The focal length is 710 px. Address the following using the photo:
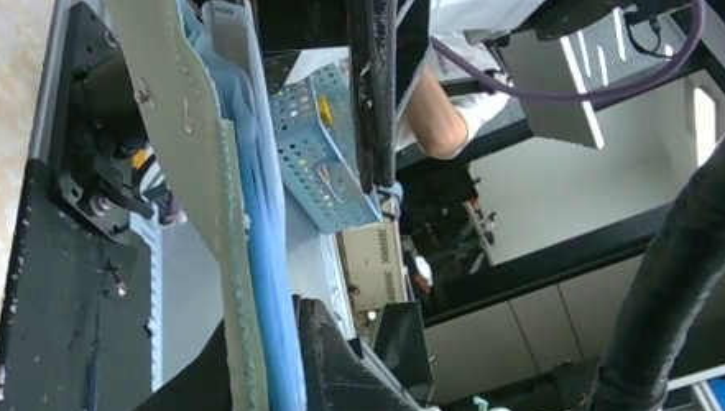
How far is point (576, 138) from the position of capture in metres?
1.120

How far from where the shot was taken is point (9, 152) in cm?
37.5

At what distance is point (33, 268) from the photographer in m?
0.355

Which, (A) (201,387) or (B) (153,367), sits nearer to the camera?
(A) (201,387)

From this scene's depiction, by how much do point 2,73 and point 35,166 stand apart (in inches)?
2.43

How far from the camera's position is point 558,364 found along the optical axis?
4762 millimetres

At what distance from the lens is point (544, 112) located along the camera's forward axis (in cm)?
117.3

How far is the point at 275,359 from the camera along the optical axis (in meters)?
0.085

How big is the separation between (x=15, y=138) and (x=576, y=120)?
2.866ft

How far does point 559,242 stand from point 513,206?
849 millimetres

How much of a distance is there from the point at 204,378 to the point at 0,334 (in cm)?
26.7

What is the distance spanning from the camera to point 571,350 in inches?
185.75

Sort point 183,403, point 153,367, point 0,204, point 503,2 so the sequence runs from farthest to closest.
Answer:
point 503,2
point 153,367
point 0,204
point 183,403

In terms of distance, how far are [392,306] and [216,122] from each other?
3066 mm

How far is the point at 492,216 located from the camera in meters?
5.353

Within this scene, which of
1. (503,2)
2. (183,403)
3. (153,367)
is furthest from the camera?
(503,2)

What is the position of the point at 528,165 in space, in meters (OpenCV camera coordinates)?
(1.226, -0.300, 5.538)

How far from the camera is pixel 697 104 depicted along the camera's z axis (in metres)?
4.594

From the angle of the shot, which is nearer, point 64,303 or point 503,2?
point 64,303

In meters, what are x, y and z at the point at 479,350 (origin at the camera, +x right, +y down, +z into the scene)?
(0.729, 0.932, 4.636)

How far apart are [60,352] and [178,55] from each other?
290 mm

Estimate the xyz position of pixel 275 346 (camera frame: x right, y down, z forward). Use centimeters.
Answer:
(-1.1, 1.7, 8.6)

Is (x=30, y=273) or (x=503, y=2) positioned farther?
(x=503, y=2)
